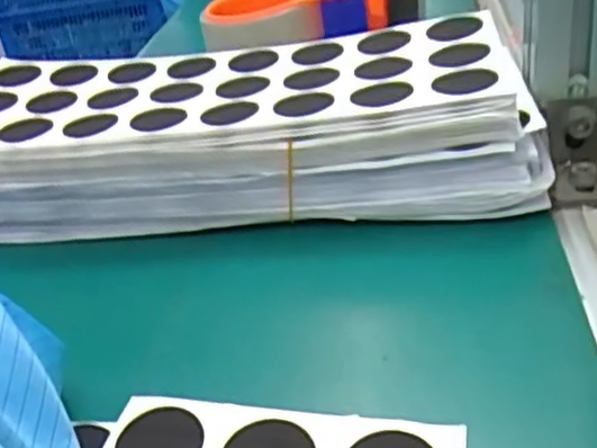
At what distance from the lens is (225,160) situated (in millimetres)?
364

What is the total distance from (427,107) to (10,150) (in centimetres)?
20.7

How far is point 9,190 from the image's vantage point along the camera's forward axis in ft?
1.255

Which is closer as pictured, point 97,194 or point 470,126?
point 470,126

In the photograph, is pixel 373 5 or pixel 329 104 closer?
pixel 329 104

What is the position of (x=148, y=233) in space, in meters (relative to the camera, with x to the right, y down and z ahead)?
(-0.079, 0.005, 0.389)

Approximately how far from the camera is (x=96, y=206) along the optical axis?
38.3 cm

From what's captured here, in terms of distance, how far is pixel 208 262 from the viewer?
0.366 metres

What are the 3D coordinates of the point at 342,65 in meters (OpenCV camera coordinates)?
(0.023, -0.085, 0.411)

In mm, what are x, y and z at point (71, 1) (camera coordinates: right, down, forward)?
(-796, -779, 2592)

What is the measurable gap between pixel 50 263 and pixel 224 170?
0.108 metres

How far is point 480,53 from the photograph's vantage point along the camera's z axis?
1.262 feet

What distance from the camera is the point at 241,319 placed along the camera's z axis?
0.364 meters

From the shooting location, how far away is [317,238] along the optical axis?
0.368 metres

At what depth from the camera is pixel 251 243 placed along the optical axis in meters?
0.373

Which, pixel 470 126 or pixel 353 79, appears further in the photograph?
pixel 353 79

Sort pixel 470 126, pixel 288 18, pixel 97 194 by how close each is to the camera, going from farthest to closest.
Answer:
pixel 288 18, pixel 97 194, pixel 470 126

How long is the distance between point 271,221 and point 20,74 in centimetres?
19.2

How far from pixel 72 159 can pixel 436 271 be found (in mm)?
185

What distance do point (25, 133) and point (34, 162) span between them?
0.082 ft

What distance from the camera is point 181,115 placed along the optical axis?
38.3cm

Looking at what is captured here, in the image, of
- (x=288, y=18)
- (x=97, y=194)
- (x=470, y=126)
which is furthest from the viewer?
(x=288, y=18)

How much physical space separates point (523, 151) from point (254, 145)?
0.122 metres
